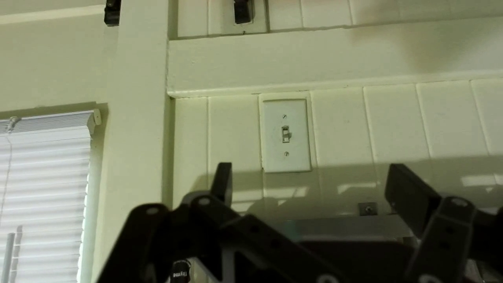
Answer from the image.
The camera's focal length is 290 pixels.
(1) Can I get the width of the light switch at column 283, row 119 (centimetres)?
Solution: 7.2
(2) Please tell me how long the light switch at column 283, row 119 is. (in centimetres)
Solution: 11.6
(3) Camera distance of the light switch at column 283, row 119 (centimetres)?
Solution: 45.3
